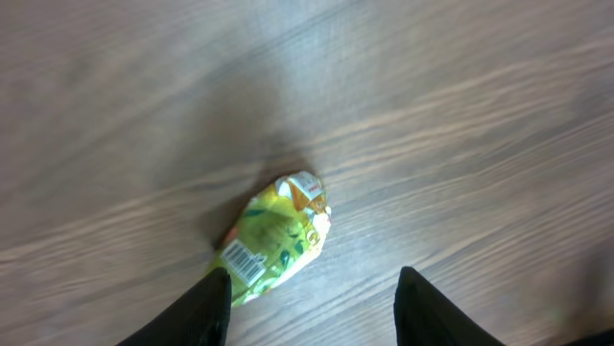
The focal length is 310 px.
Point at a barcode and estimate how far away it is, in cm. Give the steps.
Location: (237, 255)
Edges: (227, 247), (258, 278)
Size in pixels = sqrt((258 - 227)**2 + (278 - 247)**2) = 44 px
Physical size ~ 3.8 cm
Distance = focal length * physical size / size in pixels = 310 * 3.8 / 44 = 26.8 cm
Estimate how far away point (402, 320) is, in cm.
8.8
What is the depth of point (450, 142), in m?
0.30
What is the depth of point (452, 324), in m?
0.06
